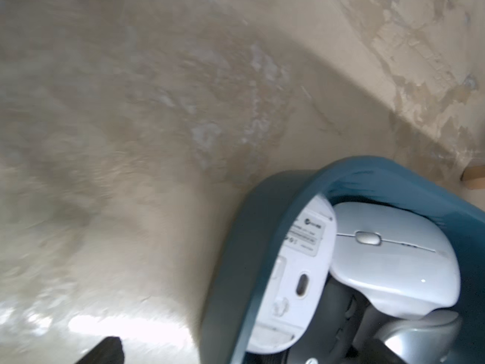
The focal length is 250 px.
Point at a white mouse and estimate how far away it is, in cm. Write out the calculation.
Location: (394, 253)
Edges: (392, 315), (399, 209)
Span in the image = sqrt((399 - 392)^2 + (315 - 209)^2) = 106 px
Actual span ≈ 6.3 cm
Distance = focal length * actual span / span in the image = 250 * 6.3 / 106 = 14.9 cm
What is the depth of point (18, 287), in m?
0.12
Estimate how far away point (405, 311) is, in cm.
15.8
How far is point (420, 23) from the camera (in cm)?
18.2
